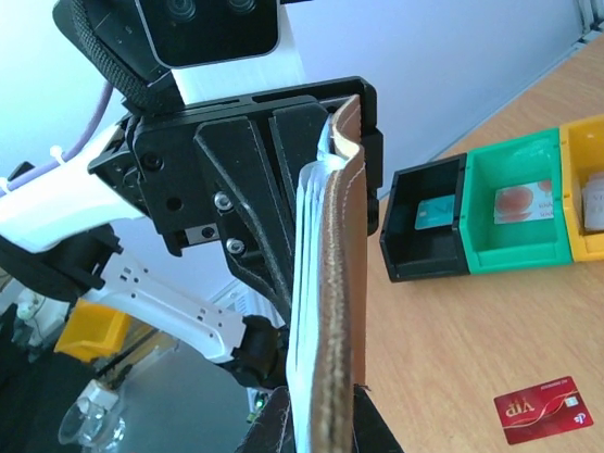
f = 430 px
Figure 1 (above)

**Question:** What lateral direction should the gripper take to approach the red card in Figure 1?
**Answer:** right

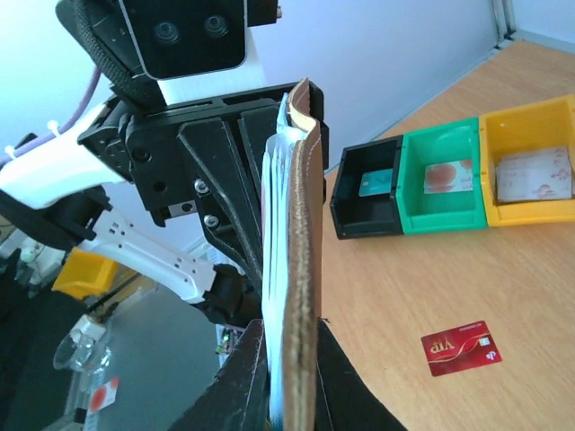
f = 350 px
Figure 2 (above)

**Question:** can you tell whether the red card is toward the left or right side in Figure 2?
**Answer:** right

